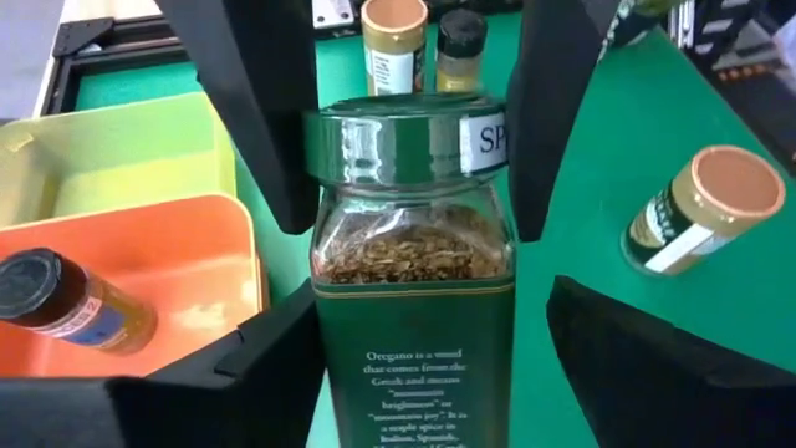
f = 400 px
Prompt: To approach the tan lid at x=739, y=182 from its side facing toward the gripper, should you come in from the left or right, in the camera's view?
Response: Left.

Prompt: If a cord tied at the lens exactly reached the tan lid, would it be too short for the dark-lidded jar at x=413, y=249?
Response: No.

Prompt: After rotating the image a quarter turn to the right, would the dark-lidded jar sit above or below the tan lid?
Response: Above.

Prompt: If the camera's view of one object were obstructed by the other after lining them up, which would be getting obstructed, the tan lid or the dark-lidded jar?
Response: The tan lid.

